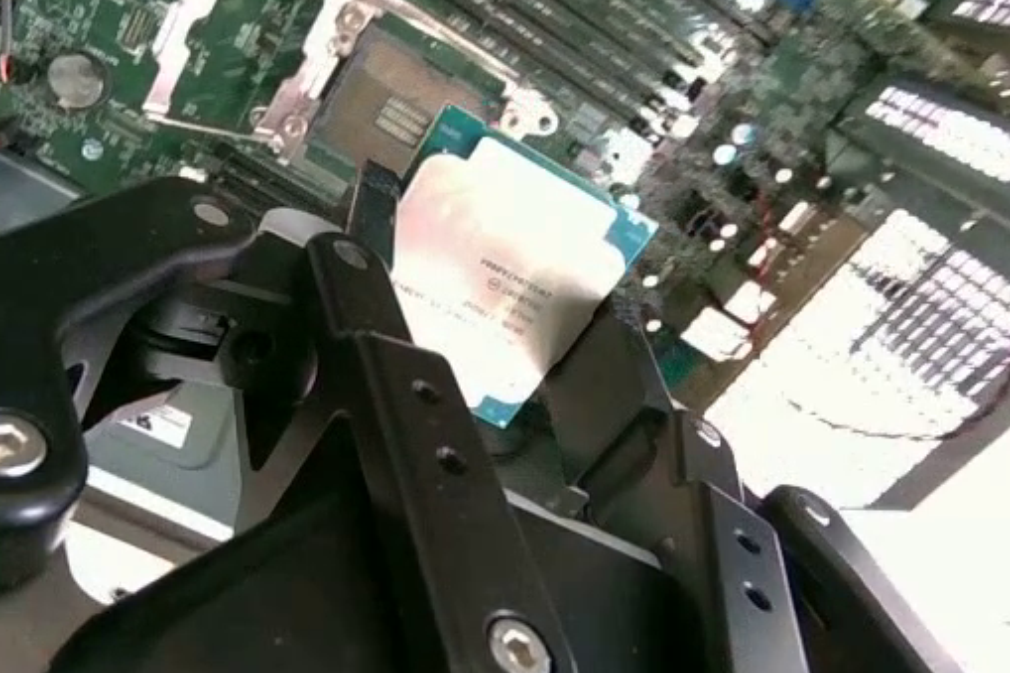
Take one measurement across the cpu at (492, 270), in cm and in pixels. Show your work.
True span ≈ 4.3 cm
Edges: (396, 206), (580, 329)
Span in pixels = √((580 − 396)² + (329 − 206)²) = 221 px
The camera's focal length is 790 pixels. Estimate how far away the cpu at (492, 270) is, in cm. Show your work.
Depth = focal length × true span / span in pixels = 790 × 4.3 / 221 = 15.4 cm
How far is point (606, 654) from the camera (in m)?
0.08
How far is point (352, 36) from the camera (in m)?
0.29
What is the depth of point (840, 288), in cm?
28.9
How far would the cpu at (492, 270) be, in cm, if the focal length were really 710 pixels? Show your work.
Depth = focal length × true span / span in pixels = 710 × 4.3 / 221 = 13.8 cm
